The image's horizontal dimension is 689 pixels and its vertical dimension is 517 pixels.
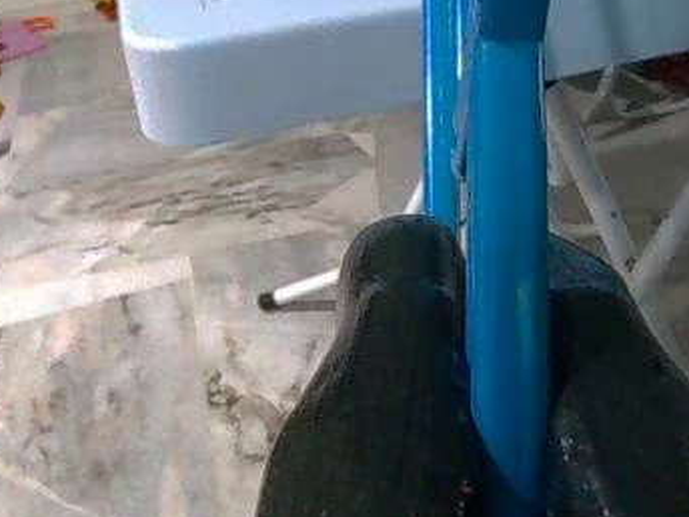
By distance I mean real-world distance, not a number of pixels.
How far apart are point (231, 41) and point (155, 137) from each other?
0.161 feet

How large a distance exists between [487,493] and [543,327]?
13 mm

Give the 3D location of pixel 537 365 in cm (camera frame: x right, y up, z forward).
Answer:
(1.5, -0.8, 6.2)

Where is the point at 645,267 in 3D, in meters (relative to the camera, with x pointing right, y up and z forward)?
(0.276, -0.009, 0.721)

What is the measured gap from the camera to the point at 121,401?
3.770 ft

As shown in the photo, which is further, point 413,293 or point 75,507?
point 75,507

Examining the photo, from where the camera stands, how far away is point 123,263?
54.26 inches

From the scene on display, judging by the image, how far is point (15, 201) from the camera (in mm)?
1553

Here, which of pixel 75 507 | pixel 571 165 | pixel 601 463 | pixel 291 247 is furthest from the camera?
pixel 291 247

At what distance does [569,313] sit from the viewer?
6.9cm

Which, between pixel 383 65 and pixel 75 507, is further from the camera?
pixel 75 507

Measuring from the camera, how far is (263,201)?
58.28 inches

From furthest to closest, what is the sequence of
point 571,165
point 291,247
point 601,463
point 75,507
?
1. point 291,247
2. point 75,507
3. point 571,165
4. point 601,463

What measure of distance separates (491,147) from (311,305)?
3.946 ft

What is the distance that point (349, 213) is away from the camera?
4.706 ft

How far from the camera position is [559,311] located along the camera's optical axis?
69mm

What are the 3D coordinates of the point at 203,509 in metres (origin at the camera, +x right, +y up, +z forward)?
(-0.166, -0.300, 1.010)

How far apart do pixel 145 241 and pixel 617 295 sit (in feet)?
4.583

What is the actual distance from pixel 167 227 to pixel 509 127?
55.85 inches

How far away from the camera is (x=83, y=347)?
123.4 cm

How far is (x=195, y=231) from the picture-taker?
4.688 feet

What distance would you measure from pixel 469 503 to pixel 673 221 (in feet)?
2.348
